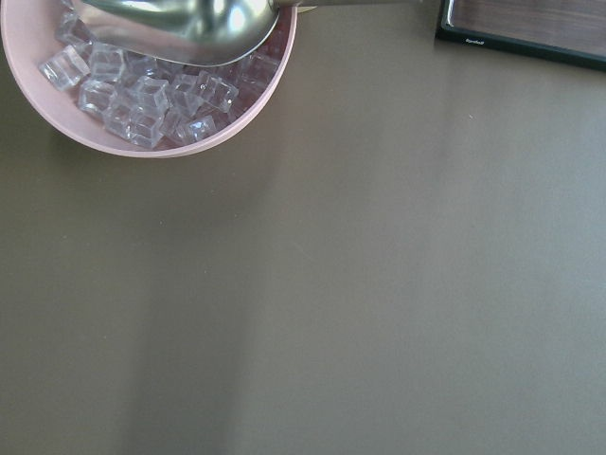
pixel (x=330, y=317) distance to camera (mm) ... 372
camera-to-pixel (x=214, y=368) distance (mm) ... 370
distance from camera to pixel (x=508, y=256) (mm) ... 374
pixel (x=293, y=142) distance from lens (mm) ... 381
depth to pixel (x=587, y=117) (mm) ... 380
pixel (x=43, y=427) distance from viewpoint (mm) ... 368
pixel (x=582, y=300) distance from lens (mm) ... 371
